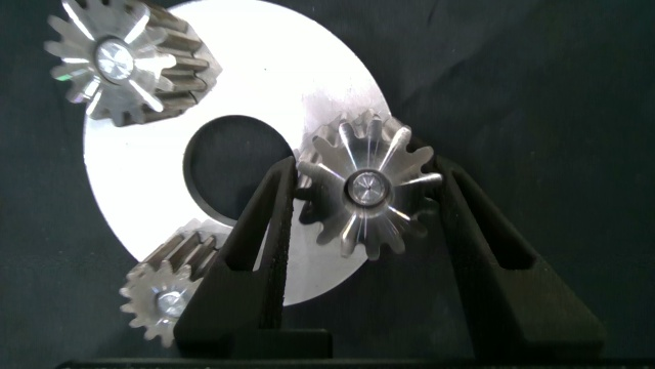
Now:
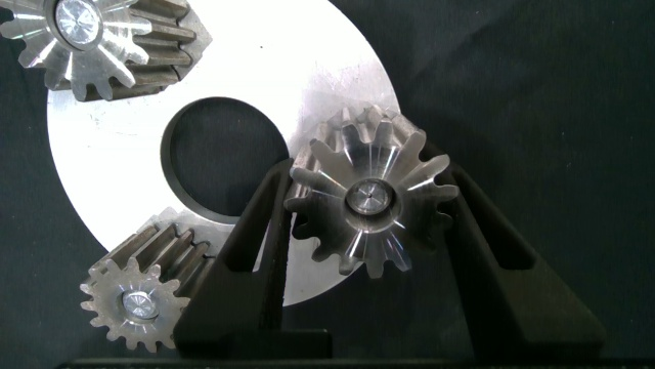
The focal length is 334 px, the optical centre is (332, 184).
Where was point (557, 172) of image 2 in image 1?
[529, 186]
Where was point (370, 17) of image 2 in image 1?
[363, 55]
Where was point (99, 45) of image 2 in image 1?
[135, 82]
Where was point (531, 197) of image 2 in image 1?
[508, 208]
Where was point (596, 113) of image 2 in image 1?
[560, 134]
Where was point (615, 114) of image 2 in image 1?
[576, 135]
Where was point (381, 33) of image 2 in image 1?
[372, 67]
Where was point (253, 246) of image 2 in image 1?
on the gripper
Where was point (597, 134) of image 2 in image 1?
[562, 153]
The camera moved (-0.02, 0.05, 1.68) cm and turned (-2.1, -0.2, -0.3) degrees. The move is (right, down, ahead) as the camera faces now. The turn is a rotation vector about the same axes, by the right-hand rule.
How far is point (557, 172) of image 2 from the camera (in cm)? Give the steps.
Same point in image 1: (529, 186)
Lens distortion: small
Corrected for the turn = (529, 186) rotated by (2.1, 0.2, 0.3) degrees = (531, 175)
Parallax in x = 531 - 557 = -26 px
Pixels from centre = 531 - 332 = 199 px
Depth = (focal length * move right - pixels from centre * move ahead) / parallax = (334 * (-0.02) - 199 * 1.68) / (-26) = (-6.68 - 334.32) / (-26) = -341 / (-26) = 13.1 cm
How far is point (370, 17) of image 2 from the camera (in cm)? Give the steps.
Same point in image 1: (363, 55)
Lens distortion: small
Corrected for the turn = (363, 55) rotated by (2.1, 0.2, 0.3) degrees = (365, 41)
Parallax in y = 41 - 17 = 24 px
Pixels from centre = 41 - 184 = -143 px
Depth = (focal length * move down - pixels from centre * move ahead) / parallax = (334 * 0.05 - (-143) * 1.68) / 24 = (16.7 - (-240.24)) / 24 = 256.94 / 24 = 10.7 cm
